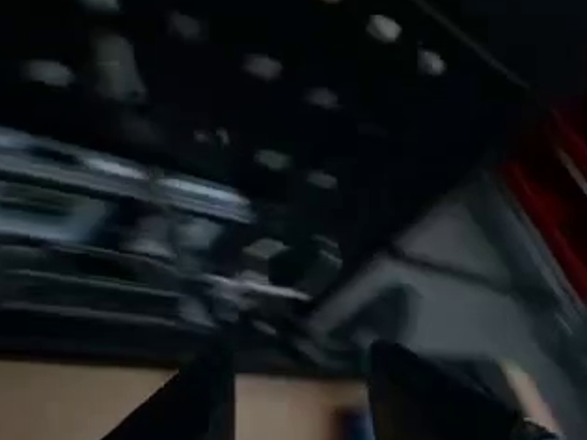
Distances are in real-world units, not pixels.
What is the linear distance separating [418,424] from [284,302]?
0.239m

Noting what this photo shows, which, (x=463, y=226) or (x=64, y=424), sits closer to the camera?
(x=64, y=424)

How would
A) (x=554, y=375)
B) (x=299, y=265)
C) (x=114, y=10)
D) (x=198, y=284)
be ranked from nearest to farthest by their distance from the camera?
(x=114, y=10) → (x=198, y=284) → (x=299, y=265) → (x=554, y=375)

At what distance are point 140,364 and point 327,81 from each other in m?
0.161

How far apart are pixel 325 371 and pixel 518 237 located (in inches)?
133.13

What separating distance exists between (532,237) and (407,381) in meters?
3.631

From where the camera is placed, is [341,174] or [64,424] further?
[341,174]

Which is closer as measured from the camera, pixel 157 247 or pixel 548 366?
pixel 157 247

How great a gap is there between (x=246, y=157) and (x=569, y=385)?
10.499ft

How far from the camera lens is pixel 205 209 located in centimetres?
23.6

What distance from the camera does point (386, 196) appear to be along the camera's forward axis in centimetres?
29.8

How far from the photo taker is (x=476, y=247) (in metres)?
3.378

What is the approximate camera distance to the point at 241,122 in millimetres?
228

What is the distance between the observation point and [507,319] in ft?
9.888

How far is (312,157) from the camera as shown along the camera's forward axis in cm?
25.7

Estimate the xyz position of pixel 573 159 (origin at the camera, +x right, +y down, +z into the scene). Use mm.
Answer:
(1510, -322, 3440)

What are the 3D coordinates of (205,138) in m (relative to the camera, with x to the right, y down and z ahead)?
(-0.033, -0.030, 0.226)

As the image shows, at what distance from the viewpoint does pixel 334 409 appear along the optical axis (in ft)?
1.221

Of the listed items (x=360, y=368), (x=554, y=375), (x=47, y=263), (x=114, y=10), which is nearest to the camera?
(x=114, y=10)

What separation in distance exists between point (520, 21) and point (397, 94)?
5.4 cm

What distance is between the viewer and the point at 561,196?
3.500m

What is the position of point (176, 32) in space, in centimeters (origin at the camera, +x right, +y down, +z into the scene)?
(-3.7, -5.8, 19.1)

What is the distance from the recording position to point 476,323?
8.904 ft
